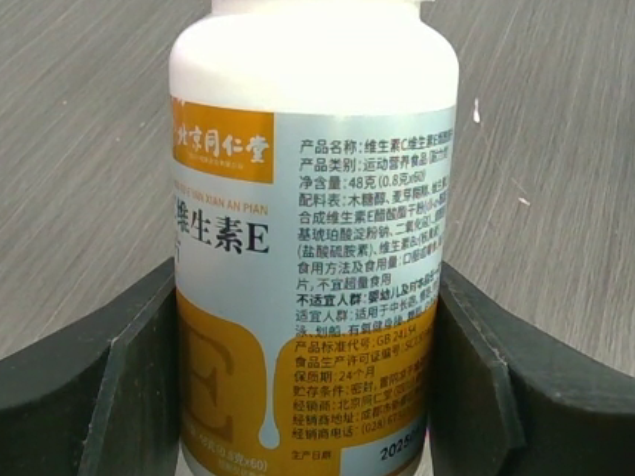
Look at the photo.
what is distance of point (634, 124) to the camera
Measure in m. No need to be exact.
0.51 m

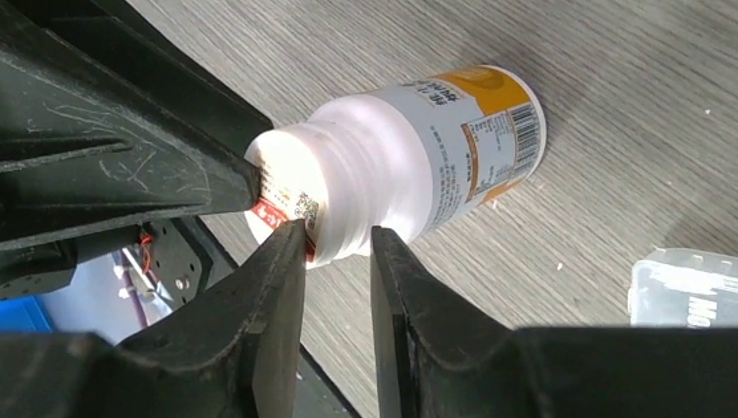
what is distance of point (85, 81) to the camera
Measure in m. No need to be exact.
0.13 m

